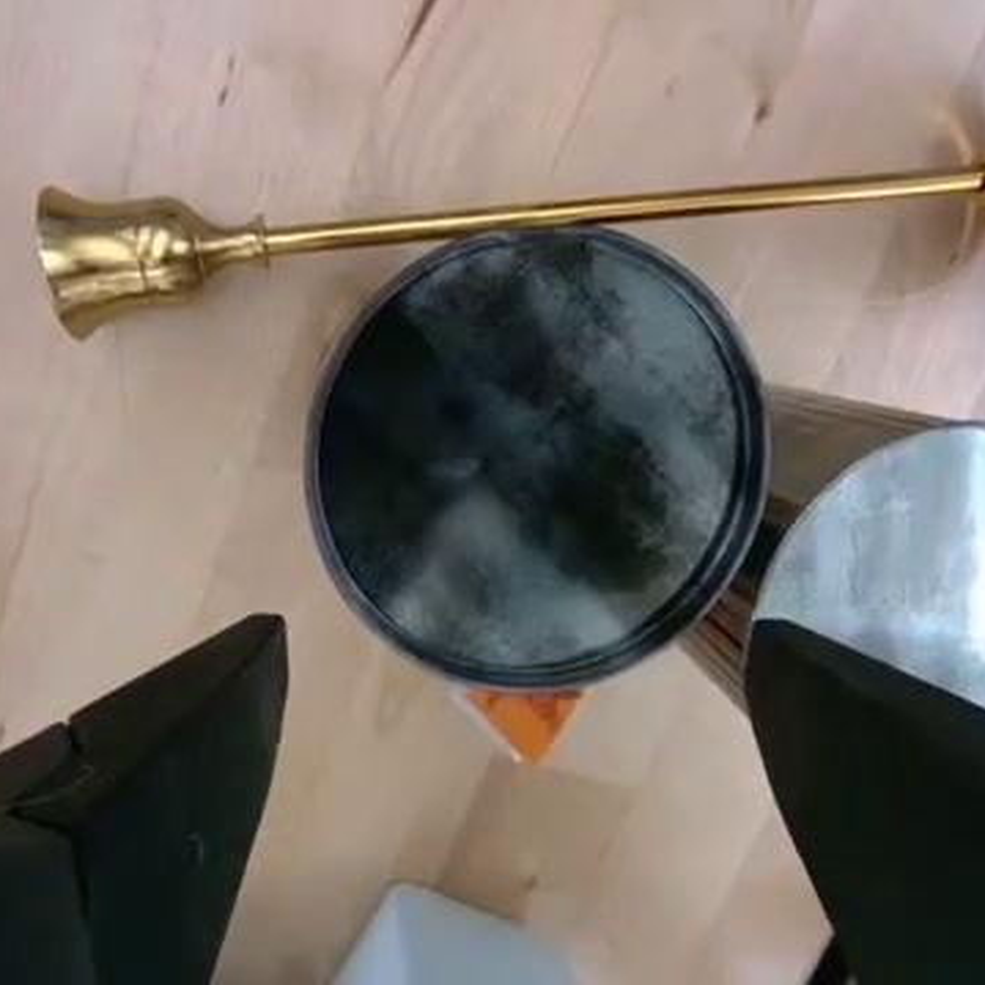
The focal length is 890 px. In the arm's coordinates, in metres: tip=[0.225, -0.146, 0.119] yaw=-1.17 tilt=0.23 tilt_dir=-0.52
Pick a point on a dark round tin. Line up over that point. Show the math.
Dark round tin: at (536, 454)
Where the gripper would land: (445, 561)
Offset right in the image ~ 0.015 m
Offset up in the image ~ 0.018 m
Image right, in the arm's axes = (cos(yaw), sin(yaw)) = (cos(-1.17), sin(-1.17)) = (0.390, -0.921)
Image up, in the arm's axes = (-sin(yaw), cos(yaw)) = (0.921, 0.390)
Move = offset right * image right + offset up * image up = 0.015 * (0.390, -0.921) + 0.018 * (0.921, 0.390) = (0.022, -0.007) m
New position = tip + move = (0.225, -0.146) + (0.022, -0.007) = (0.247, -0.153) m
Length of the move = sqrt(0.022**2 + (-0.007)**2) = 0.023 m
Lined up already (within 0.02 m)? 0.023 >= 0.02, so no
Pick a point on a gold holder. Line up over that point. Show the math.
Gold holder: at (613, 201)
Where the gripper would land: (445, 561)
Offset right in the image ~ 0.051 m
Offset up in the image ~ 0.066 m
Image right, in the arm's axes = (cos(yaw), sin(yaw)) = (cos(-1.17), sin(-1.17)) = (0.390, -0.921)
Image up, in the arm's axes = (-sin(yaw), cos(yaw)) = (0.921, 0.390)
Move = offset right * image right + offset up * image up = 0.051 * (0.390, -0.921) + 0.066 * (0.921, 0.390) = (0.081, -0.021) m
New position = tip + move = (0.225, -0.146) + (0.081, -0.021) = (0.306, -0.167) m
Length of the move = sqrt(0.081**2 + (-0.021)**2) = 0.084 m
Lined up already (within 0.02 m)? 0.084 >= 0.02, so no
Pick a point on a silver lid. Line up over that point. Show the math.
Silver lid: at (939, 580)
Where the gripper would land: (445, 561)
Offset right in the image ~ 0.096 m
Offset up in the image ~ -0.009 m
Image right, in the arm's axes = (cos(yaw), sin(yaw)) = (cos(-1.17), sin(-1.17)) = (0.390, -0.921)
Image up, in the arm's axes = (-sin(yaw), cos(yaw)) = (0.921, 0.390)
Move = offset right * image right + offset up * image up = 0.096 * (0.390, -0.921) + (-0.009) * (0.921, 0.390) = (0.029, -0.092) m
New position = tip + move = (0.225, -0.146) + (0.029, -0.092) = (0.254, -0.238) m
Length of the move = sqrt(0.029**2 + (-0.092)**2) = 0.096 m
Lined up already (within 0.02 m)? 0.096 >= 0.02, so no
